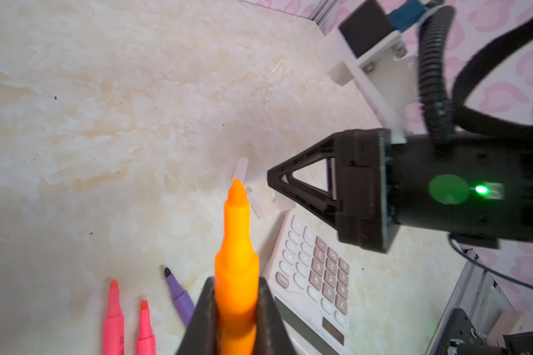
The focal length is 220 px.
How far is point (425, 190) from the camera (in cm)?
12.6
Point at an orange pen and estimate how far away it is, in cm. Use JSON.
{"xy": [234, 296], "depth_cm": 7.0}
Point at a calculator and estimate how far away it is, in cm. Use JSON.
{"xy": [306, 274], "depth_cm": 26.4}
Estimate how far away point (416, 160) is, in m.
0.13
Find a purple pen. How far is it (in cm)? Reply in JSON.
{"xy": [183, 303], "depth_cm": 20.5}
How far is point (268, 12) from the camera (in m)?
0.57
